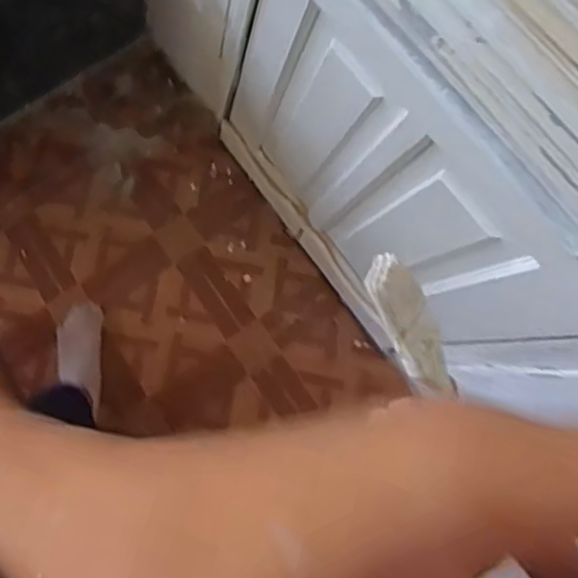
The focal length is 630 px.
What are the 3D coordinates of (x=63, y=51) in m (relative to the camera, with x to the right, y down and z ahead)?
(-0.547, -0.570, 1.383)

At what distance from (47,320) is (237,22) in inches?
33.59

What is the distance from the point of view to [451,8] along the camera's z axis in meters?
0.628

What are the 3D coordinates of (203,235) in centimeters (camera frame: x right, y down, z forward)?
(-20.9, -13.0, 149.9)

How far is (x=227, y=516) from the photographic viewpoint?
0.129m

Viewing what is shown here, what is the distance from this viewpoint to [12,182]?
140.7 cm

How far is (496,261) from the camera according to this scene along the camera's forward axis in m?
0.905

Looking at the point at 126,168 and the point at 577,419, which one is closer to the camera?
the point at 577,419

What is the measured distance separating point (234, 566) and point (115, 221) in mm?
1430

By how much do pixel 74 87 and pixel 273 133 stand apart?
0.584 meters

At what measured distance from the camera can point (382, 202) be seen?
1098 millimetres

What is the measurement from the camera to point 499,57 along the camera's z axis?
62.8 cm

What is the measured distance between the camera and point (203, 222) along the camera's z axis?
4.944 ft

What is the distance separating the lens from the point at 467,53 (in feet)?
2.143

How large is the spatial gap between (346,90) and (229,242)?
65.8 cm

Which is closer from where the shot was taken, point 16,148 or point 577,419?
point 577,419

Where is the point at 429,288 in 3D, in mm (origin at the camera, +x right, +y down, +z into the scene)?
(207, -13, 1057)

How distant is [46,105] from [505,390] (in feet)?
3.770

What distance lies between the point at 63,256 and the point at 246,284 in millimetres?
440

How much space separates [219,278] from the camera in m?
1.506
